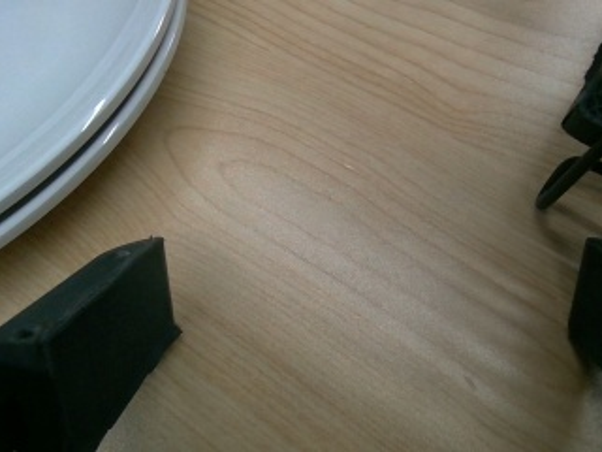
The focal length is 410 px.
Is the distance from the camera to the spot at <194, 36> greater than the distance to the spot at <279, 147>? Format: JSON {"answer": true}
What's the distance between the spot at <538, 147> and the spot at <215, 177> in cm? Format: JSON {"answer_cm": 9.4}
i need the depth for the spot at <538, 147>
Use cm. Format: JSON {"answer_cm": 11.3}
Which is further off, the spot at <463, 268> or the spot at <518, 74>? Format: JSON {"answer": "spot at <518, 74>"}
Give the depth of the spot at <454, 206> relative to the camera. Use cm. Format: JSON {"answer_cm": 10.7}
Give me the direct distance from the spot at <454, 206> to the spot at <194, 36>. Use cm. Format: JSON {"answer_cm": 10.5}
Is the spot at <215, 177> at less than 6 centimeters from the camera? Format: JSON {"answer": false}
